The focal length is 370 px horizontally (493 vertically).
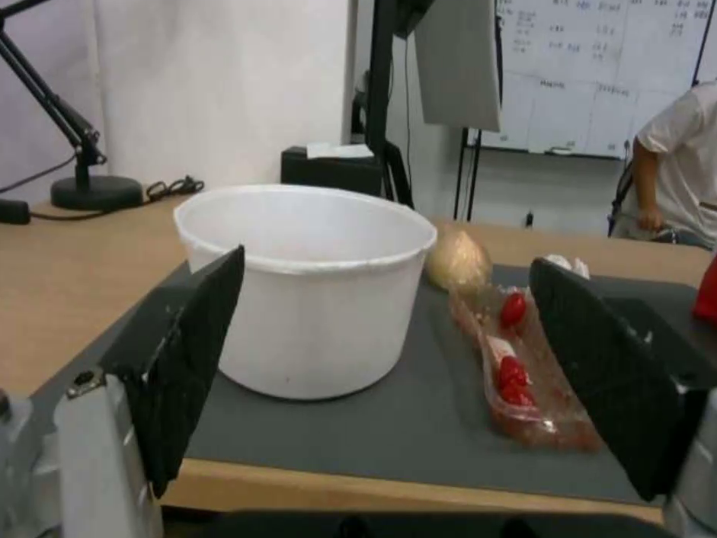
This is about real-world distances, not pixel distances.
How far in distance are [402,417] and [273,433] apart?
98 mm

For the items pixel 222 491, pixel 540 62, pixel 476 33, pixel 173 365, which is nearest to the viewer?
pixel 173 365

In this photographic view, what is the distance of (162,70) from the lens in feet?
2.630

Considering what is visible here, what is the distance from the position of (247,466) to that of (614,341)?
0.724 feet

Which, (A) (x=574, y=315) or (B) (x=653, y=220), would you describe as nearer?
(A) (x=574, y=315)

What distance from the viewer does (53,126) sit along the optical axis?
0.793m

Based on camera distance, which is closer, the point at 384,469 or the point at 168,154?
the point at 384,469

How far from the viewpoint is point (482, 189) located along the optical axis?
3055 mm

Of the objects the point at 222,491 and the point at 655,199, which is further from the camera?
the point at 655,199

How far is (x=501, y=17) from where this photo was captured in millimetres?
2634

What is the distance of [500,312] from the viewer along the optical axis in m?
0.417

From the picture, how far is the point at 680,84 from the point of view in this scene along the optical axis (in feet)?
8.964

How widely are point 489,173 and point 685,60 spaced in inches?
57.92

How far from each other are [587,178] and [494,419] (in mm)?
3322

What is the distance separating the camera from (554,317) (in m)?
0.114

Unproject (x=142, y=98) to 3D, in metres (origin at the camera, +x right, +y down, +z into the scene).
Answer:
(-0.481, -0.285, 0.816)

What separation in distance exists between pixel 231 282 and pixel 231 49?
79.4 centimetres

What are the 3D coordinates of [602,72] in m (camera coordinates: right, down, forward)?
(1.813, -1.094, 2.734)

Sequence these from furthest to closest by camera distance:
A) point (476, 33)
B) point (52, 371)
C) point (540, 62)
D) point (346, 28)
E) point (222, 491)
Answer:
point (540, 62) > point (476, 33) > point (346, 28) > point (52, 371) > point (222, 491)

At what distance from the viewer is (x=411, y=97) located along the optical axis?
9.526ft

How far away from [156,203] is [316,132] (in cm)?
34.8

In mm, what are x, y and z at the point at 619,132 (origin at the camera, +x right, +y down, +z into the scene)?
(2012, -788, 2840)

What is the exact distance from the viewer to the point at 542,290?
12.1 cm
